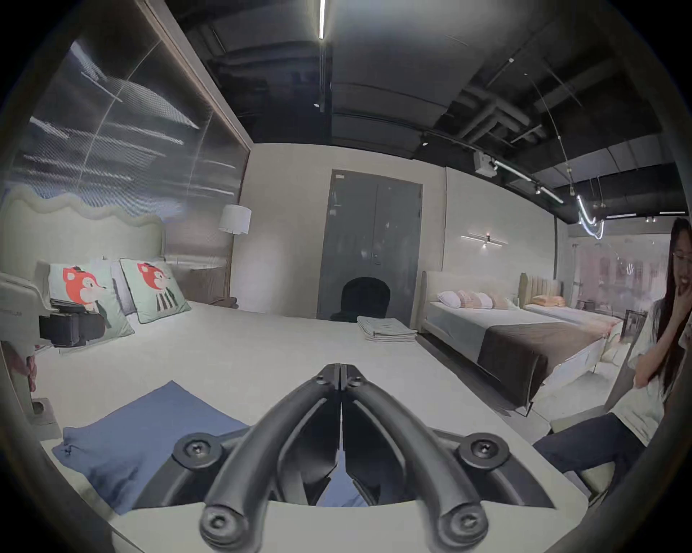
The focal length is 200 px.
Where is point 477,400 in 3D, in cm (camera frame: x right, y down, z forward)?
(42.8, 40.2, 50.1)

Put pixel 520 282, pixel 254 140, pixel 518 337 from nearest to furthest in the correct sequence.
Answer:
pixel 518 337 → pixel 254 140 → pixel 520 282

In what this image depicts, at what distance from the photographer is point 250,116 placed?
269.7cm

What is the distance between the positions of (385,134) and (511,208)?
291.8cm

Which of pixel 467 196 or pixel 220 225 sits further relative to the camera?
pixel 467 196

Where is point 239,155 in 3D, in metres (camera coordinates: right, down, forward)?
(-1.593, -1.823, 2.447)

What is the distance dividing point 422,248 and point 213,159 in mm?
3153

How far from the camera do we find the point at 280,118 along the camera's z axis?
8.942ft

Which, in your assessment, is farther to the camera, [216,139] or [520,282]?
[520,282]

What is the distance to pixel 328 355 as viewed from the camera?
81.9cm

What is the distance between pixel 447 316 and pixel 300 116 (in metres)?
3.817

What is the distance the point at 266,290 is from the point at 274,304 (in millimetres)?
227

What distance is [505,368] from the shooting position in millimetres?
1158

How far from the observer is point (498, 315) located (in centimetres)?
196.4

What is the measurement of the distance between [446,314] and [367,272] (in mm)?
1268

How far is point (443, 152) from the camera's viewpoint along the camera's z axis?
117.24 inches

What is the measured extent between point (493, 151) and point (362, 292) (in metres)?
3.988

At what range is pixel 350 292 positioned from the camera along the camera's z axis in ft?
6.853

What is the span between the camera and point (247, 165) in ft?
8.947

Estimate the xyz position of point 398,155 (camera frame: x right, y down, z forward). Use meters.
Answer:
(0.838, -1.973, 2.866)

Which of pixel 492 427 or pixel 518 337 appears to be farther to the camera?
pixel 518 337

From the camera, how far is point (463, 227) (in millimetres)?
3034

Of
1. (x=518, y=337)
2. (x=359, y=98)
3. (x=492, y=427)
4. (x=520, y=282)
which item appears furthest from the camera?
(x=520, y=282)
